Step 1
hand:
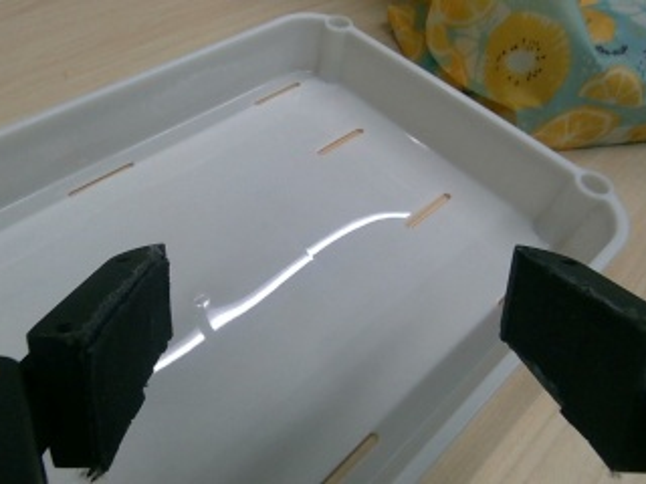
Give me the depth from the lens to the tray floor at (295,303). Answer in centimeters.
19.2 centimetres.

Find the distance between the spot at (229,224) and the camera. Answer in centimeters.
21.2 centimetres.

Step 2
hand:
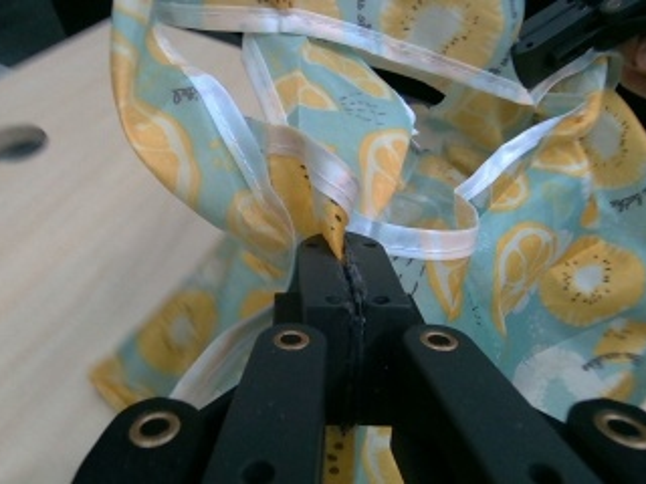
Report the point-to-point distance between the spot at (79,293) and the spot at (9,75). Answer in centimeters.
27.8 centimetres.

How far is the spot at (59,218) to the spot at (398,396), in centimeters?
30.8 centimetres.

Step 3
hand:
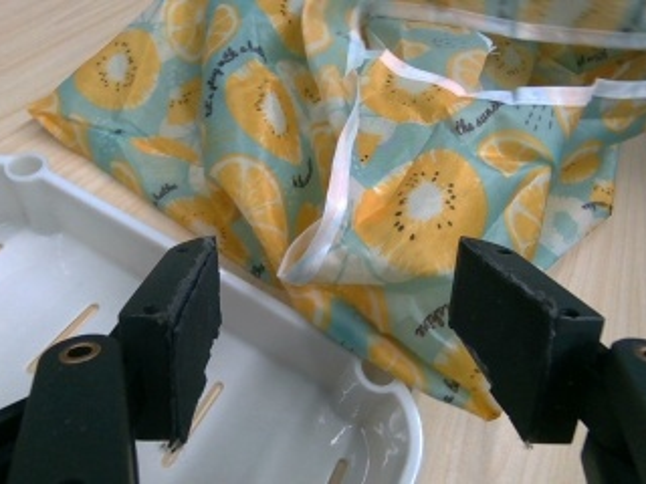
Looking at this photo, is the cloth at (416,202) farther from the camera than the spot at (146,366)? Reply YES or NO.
YES.

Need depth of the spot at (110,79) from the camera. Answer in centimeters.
23.9 centimetres.

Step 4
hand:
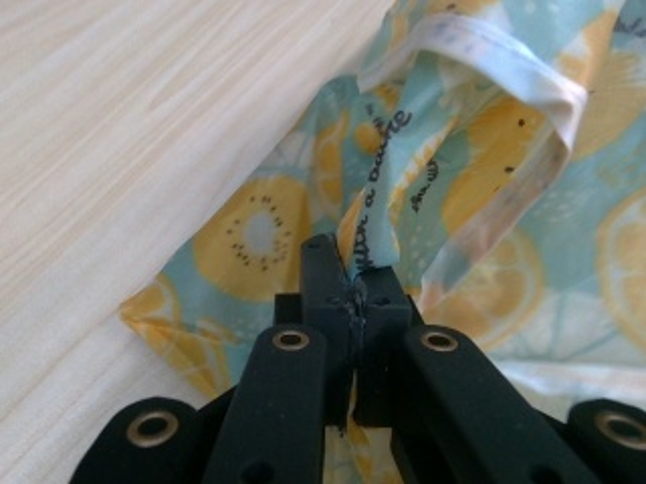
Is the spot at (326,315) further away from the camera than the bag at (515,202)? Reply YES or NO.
NO.

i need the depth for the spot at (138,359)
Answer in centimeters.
15.3 centimetres.

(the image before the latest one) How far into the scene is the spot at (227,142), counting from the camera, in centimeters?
17.0 centimetres.

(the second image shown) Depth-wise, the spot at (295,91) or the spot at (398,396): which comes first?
The spot at (398,396).

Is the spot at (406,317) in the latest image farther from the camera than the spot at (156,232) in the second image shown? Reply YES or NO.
NO.

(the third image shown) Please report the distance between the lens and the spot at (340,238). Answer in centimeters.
13.7 centimetres.

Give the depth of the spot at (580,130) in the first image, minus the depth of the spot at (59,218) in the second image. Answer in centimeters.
-6.2 centimetres.

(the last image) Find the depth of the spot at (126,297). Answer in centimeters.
16.2 centimetres.

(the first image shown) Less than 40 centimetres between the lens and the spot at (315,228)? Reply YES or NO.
YES.

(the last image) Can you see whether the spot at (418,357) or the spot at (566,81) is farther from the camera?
The spot at (566,81).

